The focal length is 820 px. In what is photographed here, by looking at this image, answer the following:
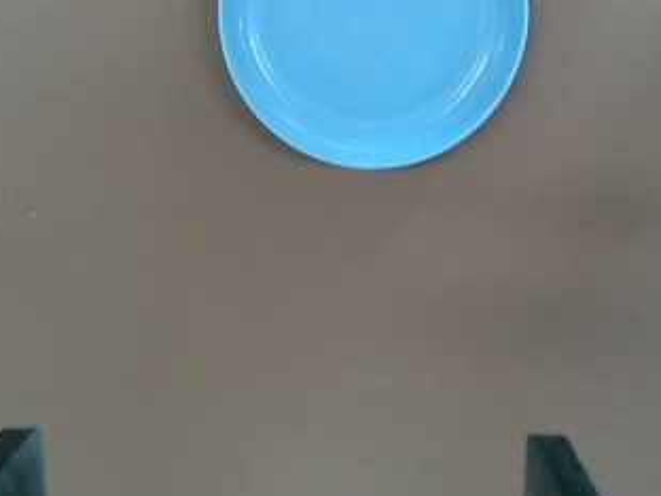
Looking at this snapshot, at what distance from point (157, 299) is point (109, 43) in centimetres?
18.5

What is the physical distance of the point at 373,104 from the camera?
54.9 centimetres

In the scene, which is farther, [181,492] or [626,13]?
[181,492]

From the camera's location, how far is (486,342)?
0.605 meters

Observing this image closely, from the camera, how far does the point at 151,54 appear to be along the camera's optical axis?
0.545 metres

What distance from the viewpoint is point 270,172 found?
56.9cm

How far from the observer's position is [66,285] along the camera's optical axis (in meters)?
0.597

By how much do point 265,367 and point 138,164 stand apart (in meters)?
0.174

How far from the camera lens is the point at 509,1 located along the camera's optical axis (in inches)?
20.36

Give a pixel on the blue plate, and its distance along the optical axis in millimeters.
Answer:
[373,11], 530 millimeters

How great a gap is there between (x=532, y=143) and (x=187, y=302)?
0.269 metres

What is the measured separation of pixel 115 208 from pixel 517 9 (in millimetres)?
307

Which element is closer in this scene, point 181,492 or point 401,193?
point 401,193

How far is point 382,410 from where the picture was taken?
24.54 inches

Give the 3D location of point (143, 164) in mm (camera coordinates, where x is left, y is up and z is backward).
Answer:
(130, 59, -568)

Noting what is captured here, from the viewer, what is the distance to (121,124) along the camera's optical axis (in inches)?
22.04

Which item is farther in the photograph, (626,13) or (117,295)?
(117,295)

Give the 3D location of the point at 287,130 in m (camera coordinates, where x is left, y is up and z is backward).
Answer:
(0.029, 0.079, -0.545)
